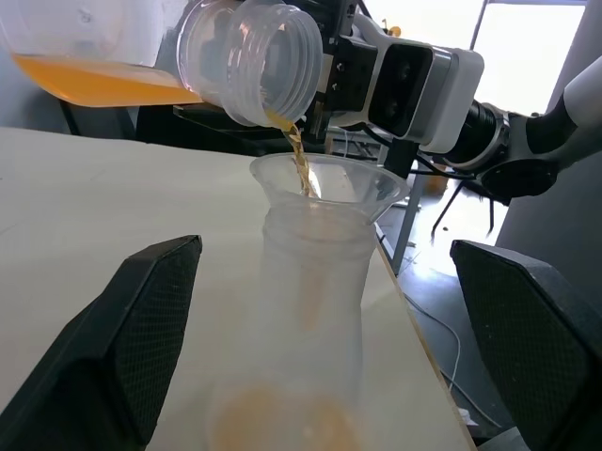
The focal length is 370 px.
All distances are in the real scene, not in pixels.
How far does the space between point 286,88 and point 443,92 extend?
0.289 feet

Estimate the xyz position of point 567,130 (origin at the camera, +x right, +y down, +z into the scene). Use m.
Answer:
(0.196, -0.072, 0.272)

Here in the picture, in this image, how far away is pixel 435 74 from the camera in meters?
0.178

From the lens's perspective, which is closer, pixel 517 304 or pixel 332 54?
pixel 517 304

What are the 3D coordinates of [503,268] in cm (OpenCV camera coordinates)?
(4.2, 0.9, 7.8)

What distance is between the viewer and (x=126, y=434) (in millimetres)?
63

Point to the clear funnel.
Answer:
(377, 193)

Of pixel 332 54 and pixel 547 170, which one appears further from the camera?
pixel 547 170

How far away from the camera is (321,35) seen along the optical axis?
159 mm

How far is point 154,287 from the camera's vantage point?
0.069 m

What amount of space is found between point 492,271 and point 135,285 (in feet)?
0.241

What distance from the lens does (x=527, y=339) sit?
69 millimetres

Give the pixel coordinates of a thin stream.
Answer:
[301,169]

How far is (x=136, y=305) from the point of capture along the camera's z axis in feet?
0.208

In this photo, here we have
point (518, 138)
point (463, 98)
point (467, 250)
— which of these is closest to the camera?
point (467, 250)

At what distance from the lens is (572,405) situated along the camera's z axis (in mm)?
61

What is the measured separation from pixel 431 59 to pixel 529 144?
17.3cm

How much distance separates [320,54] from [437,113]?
7.6 cm

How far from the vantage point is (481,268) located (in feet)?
0.285
